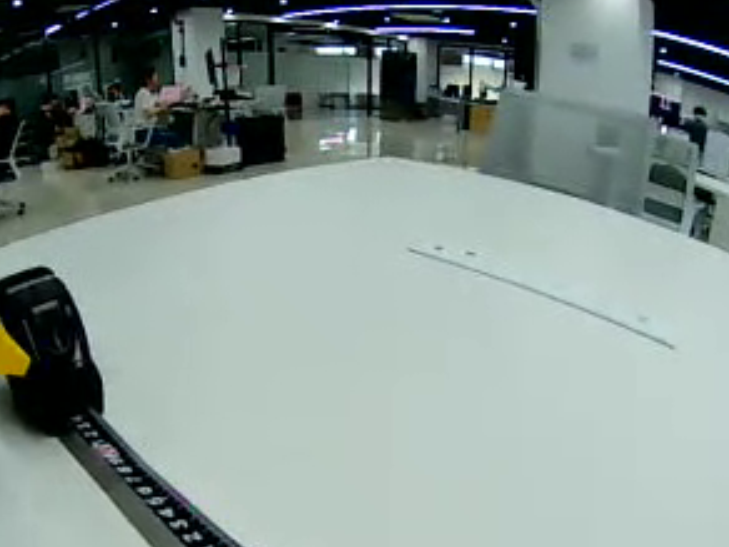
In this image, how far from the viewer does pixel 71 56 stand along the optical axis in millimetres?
5628

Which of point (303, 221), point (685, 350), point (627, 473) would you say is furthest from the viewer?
point (303, 221)

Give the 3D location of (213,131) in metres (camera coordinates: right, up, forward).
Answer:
(-1.339, 1.394, 4.770)

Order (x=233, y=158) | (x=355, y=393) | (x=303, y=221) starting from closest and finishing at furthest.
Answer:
(x=355, y=393) → (x=303, y=221) → (x=233, y=158)

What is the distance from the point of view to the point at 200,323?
398mm

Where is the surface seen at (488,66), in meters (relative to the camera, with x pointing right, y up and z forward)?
(1.656, 2.709, 6.363)

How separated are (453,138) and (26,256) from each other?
5.88m

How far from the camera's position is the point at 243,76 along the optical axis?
241.70 inches

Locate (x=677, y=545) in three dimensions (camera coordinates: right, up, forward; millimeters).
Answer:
(174, -123, 217)

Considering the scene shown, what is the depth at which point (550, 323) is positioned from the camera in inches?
17.69

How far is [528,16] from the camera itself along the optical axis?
5919 millimetres

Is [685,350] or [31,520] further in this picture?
[685,350]

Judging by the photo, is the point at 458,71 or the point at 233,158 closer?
the point at 233,158

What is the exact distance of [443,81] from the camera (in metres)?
6.54

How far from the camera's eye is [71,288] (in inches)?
18.15

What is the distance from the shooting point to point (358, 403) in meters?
0.31

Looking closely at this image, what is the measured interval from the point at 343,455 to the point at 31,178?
5.77 metres

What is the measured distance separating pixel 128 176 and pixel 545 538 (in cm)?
504.5

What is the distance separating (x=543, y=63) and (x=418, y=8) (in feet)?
6.92

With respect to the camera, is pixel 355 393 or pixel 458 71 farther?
pixel 458 71

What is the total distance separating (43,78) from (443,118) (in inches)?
193.37

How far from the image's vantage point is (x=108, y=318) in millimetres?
401

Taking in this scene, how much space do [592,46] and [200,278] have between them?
18.168ft
